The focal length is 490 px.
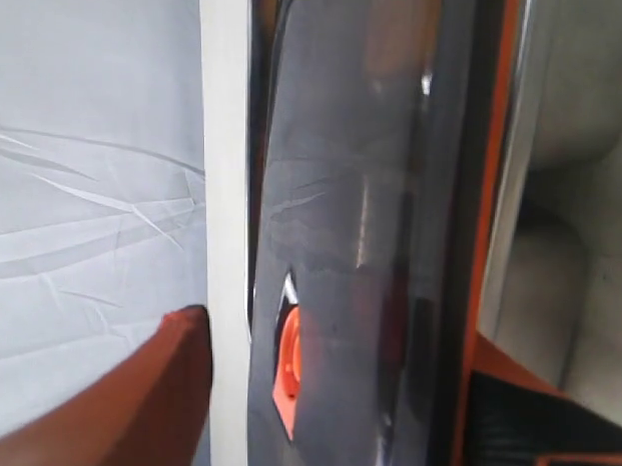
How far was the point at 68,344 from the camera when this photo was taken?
607 millimetres

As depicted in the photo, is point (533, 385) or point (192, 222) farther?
point (192, 222)

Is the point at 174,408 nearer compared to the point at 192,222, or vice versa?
the point at 174,408

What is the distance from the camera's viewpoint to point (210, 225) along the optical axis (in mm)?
551

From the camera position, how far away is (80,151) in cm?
54.0

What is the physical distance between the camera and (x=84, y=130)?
53.5cm

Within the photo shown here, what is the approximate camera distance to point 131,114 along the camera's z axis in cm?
55.1

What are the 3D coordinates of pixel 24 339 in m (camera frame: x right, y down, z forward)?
(-0.332, 0.123, 0.582)

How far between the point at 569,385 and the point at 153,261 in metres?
0.533

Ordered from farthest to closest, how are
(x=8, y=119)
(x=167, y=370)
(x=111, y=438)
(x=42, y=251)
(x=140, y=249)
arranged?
(x=140, y=249), (x=42, y=251), (x=8, y=119), (x=167, y=370), (x=111, y=438)

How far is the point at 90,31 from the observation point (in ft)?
1.652

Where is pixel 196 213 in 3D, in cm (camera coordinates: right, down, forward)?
(-14.5, -2.5, 62.6)

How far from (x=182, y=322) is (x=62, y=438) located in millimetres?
39

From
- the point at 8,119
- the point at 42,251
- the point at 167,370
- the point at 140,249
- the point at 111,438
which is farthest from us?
the point at 140,249

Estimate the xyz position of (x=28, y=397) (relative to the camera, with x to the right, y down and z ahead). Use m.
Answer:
(-0.340, 0.198, 0.608)

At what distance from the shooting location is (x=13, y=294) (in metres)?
0.561

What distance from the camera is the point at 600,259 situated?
5.95 inches

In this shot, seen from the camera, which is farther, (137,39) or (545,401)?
(137,39)

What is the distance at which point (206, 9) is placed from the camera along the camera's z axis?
472 mm

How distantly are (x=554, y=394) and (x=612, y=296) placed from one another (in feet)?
0.287

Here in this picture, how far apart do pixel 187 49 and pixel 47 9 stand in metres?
0.141

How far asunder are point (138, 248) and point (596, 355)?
54.1 cm

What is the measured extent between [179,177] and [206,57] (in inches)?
6.51
